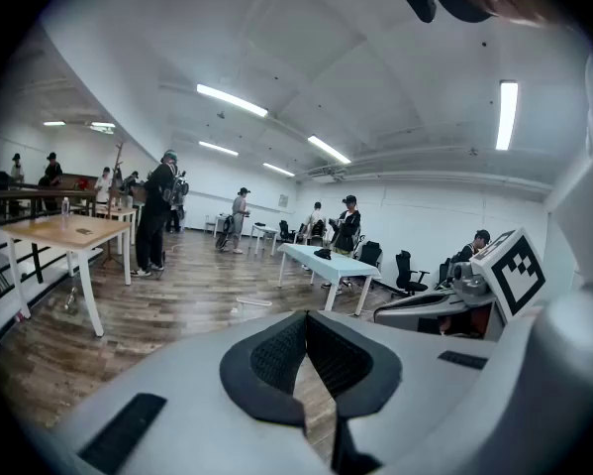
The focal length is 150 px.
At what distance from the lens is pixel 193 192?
16.593 feet

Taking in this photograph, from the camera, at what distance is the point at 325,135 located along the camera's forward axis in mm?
3547

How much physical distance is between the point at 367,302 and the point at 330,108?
4031mm

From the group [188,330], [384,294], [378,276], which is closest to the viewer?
[188,330]

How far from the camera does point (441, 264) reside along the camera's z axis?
2.260m

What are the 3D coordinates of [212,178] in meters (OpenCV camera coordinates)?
(-3.309, -2.276, 5.269)

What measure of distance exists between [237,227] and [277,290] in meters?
2.245

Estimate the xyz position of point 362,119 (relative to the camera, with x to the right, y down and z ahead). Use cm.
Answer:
(145.1, -265.7, 265.4)

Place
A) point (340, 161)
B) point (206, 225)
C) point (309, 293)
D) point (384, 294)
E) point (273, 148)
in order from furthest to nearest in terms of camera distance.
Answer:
point (206, 225) → point (273, 148) → point (340, 161) → point (384, 294) → point (309, 293)

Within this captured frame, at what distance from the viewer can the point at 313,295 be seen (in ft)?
8.013

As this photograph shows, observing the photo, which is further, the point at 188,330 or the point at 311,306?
the point at 311,306

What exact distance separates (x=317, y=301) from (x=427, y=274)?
2592 mm

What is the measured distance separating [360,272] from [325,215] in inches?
159.55

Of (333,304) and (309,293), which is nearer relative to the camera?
(333,304)

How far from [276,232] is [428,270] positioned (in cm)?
415.9

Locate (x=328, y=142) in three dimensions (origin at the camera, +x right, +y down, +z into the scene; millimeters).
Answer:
(883, -2742, 3818)

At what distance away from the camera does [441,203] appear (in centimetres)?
250.6

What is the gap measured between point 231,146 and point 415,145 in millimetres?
5629

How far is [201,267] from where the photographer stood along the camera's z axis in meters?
2.472

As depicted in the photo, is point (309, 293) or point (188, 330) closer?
point (188, 330)

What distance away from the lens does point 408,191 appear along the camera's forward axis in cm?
318.4

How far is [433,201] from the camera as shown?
8.734ft

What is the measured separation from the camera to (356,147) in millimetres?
3691
